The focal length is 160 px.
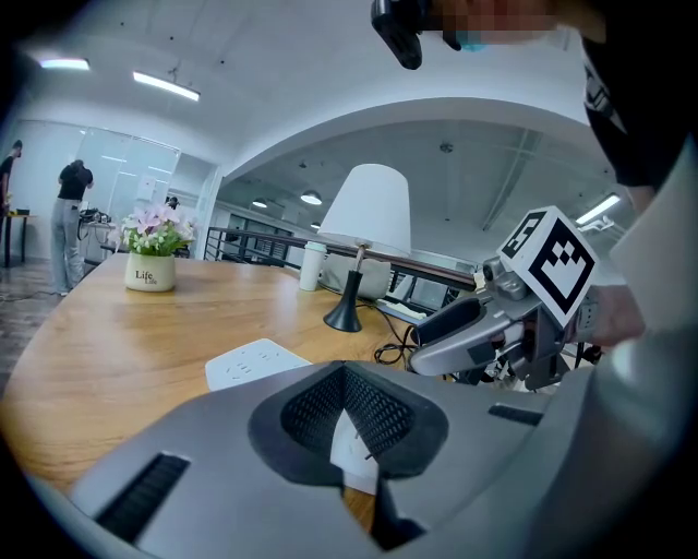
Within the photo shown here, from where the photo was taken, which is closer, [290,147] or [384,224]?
[384,224]

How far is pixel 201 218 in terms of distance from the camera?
276.3 cm

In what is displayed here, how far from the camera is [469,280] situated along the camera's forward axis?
652 mm

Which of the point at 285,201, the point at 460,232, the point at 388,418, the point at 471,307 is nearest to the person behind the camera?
the point at 388,418

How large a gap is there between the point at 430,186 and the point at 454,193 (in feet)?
1.892

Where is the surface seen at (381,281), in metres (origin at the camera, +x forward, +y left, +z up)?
(0.675, -0.145, -0.006)

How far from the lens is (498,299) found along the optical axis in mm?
123

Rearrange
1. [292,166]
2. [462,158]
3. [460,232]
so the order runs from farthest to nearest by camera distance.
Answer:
1. [460,232]
2. [292,166]
3. [462,158]

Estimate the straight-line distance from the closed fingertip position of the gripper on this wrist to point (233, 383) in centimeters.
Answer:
11.3

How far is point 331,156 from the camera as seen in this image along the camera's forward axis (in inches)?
117.81

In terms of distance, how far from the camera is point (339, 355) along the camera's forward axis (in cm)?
25.8

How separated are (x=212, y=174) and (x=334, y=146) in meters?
2.697

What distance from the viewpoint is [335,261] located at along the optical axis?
78.7cm

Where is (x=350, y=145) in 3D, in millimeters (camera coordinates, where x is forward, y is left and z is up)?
(2551, -80, 2483)

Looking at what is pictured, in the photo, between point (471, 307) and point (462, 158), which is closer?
point (471, 307)

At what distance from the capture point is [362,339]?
0.343 meters

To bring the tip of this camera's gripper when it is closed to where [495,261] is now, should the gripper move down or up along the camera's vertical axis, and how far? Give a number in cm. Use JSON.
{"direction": "up", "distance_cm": 7.2}

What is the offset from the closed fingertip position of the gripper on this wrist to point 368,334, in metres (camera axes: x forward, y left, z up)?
(0.260, -0.043, -0.074)

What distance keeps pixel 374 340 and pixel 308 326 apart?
14.9 cm

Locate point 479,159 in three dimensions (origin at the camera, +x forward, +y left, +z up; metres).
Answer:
(1.859, -2.135, 1.928)

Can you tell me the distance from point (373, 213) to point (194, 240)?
13.640 feet

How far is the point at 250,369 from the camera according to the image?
0.451ft

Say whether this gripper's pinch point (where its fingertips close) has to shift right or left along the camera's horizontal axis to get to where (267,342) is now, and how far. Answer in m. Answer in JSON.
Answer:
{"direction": "left", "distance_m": 0.108}

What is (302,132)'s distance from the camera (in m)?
1.383

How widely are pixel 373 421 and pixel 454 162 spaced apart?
11.341ft

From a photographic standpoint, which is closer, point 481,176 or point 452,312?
point 452,312

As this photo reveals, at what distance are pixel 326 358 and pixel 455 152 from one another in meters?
3.256
